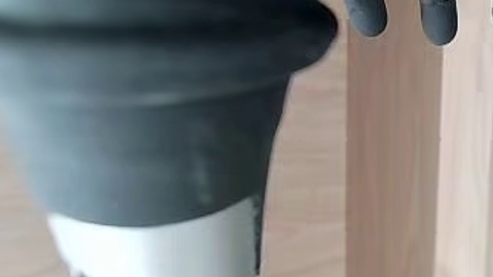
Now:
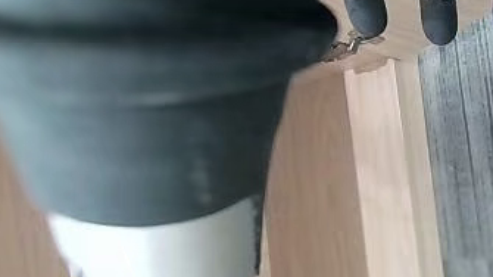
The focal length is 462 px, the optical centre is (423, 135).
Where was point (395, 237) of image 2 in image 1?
[469, 130]
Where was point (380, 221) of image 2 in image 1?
[456, 112]
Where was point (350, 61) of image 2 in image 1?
out of view
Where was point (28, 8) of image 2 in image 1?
on the gripper
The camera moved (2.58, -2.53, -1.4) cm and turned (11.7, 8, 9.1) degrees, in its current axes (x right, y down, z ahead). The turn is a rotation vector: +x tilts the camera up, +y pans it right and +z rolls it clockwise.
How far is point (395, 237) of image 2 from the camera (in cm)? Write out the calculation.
In image 1: (469, 130)
Lens distortion: small
Corrected for the turn = (469, 130) rotated by (-11.7, -8, -9.1) degrees = (411, 223)
Disparity in x = 411 - 395 = 16 px
Pixels from centre = 411 - 423 = -12 px
Depth = (focal length · move right - pixels from centre · move ahead) / disparity = (462 · 2.58 - (-12) · (-1.4)) / 16 = (1191.96 - 16.8) / 16 = 1175.16 / 16 = 73.4 cm
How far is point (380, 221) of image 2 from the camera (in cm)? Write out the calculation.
In image 1: (456, 112)
Lens distortion: small
Corrected for the turn = (456, 112) rotated by (-11.7, -8, -9.1) degrees = (395, 207)
Disparity in x = 395 - 380 = 15 px
Pixels from centre = 395 - 423 = -28 px
Depth = (focal length · move right - pixels from centre · move ahead) / disparity = (462 · 2.58 - (-28) · (-1.4)) / 15 = (1191.96 - 39.2) / 15 = 1152.76 / 15 = 76.9 cm
